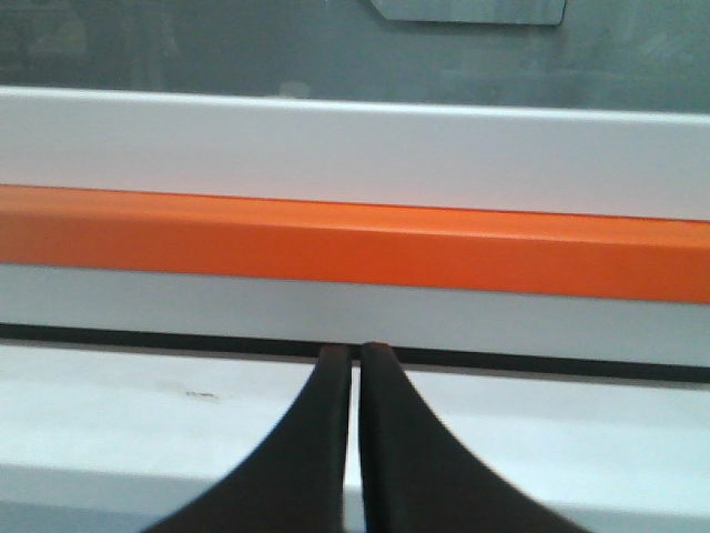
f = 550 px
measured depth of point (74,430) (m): 0.205
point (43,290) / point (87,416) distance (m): 0.057
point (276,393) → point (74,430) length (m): 0.075
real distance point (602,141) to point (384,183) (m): 0.076
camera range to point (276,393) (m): 0.223
